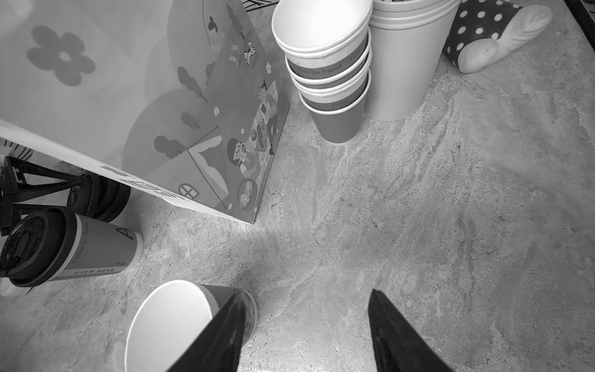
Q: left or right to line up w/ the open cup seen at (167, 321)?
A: left
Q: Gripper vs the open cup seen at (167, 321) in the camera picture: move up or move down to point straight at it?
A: down
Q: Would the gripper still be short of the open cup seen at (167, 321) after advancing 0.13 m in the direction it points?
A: nope
